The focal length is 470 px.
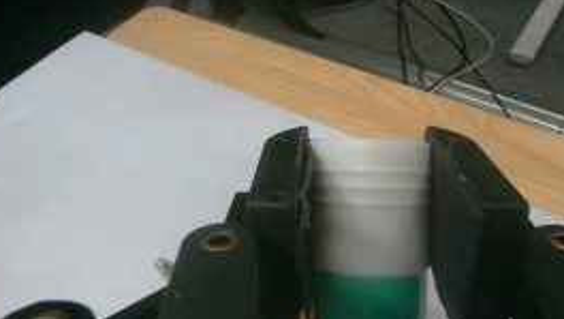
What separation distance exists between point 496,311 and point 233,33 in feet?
1.656

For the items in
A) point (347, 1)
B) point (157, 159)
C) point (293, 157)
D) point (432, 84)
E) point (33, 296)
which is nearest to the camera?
point (293, 157)

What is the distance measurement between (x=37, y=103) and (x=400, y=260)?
47.3 centimetres

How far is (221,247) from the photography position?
7.0 cm

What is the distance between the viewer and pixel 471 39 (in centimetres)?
140.7

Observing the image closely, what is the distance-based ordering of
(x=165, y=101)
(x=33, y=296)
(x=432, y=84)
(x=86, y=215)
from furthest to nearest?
(x=432, y=84), (x=165, y=101), (x=86, y=215), (x=33, y=296)

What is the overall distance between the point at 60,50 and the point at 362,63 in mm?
1033

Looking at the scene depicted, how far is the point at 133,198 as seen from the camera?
1.244ft

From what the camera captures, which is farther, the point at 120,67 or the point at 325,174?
the point at 120,67

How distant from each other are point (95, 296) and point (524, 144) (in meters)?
0.351

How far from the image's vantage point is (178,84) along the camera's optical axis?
1.514 ft

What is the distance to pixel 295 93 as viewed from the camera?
1.508ft

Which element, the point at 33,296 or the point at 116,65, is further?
the point at 116,65

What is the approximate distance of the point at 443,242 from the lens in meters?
0.083

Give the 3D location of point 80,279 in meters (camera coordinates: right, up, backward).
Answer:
(-0.140, -0.083, -0.339)

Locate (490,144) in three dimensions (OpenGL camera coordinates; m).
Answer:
(0.178, 0.013, -0.383)

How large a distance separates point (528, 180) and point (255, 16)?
140.8cm

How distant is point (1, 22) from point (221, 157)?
590mm

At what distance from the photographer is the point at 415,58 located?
1.391 meters

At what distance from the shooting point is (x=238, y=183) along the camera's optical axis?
1.220ft

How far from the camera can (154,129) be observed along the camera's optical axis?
0.426 metres

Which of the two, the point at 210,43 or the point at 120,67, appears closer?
the point at 120,67

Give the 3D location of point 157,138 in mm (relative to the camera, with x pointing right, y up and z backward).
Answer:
(-109, 19, -418)
